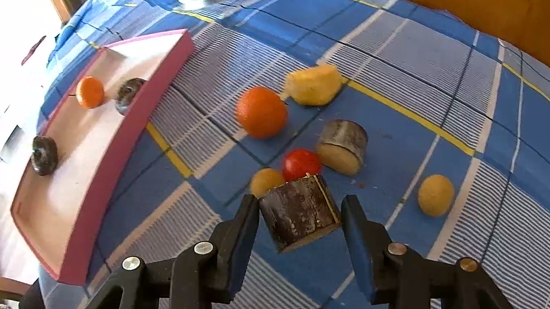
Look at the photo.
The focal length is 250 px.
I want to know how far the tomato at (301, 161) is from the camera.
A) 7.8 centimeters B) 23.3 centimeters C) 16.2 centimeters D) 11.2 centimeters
C
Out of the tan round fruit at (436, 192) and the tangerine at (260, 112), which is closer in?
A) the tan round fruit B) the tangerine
A
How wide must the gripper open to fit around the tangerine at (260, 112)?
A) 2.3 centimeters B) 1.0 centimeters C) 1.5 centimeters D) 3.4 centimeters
D
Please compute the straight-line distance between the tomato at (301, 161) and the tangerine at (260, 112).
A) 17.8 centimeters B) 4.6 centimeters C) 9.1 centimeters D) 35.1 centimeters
B
